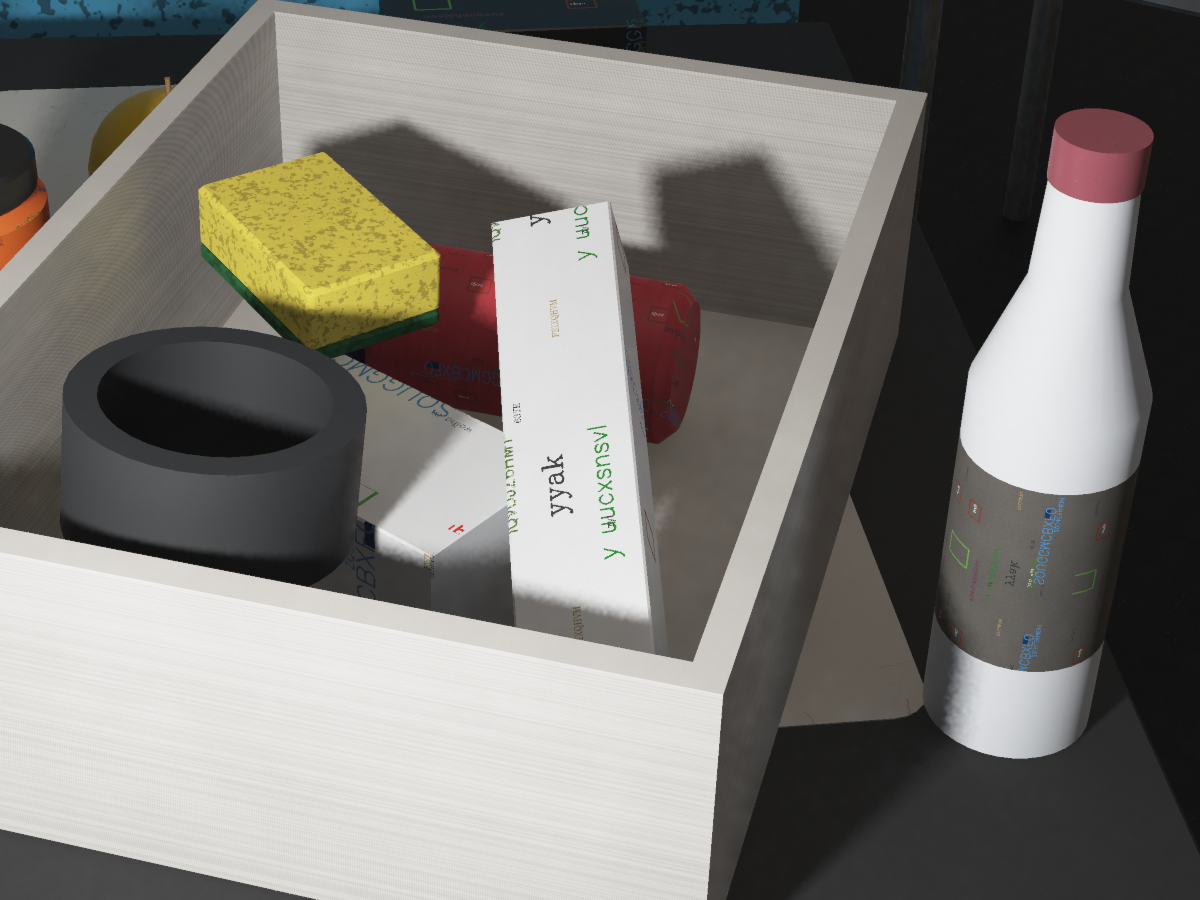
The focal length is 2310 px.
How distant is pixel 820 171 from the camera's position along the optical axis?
0.994 metres

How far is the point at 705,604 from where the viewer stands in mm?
875

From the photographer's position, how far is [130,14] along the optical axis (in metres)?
1.403

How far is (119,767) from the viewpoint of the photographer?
29.08 inches

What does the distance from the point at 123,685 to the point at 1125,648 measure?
1.259 meters

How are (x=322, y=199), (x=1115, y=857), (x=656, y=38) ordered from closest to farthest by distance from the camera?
(x=1115, y=857), (x=322, y=199), (x=656, y=38)

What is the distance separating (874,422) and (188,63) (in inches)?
18.58

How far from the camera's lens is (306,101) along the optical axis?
1042 mm

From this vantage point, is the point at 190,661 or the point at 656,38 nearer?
the point at 190,661

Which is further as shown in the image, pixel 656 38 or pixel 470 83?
pixel 656 38

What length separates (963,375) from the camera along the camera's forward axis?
1017mm

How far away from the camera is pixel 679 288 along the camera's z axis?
0.937 metres

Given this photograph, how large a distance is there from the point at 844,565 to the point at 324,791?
26.4cm

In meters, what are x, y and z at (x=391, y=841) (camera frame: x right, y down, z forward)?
(-0.065, 0.123, 0.725)

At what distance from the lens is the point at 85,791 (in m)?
0.749

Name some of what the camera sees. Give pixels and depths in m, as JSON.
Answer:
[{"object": "bottle", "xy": [1047, 463], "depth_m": 0.742}]

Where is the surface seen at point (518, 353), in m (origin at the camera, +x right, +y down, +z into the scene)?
(-0.028, -0.033, 0.802)

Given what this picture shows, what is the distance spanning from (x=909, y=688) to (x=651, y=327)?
0.595ft
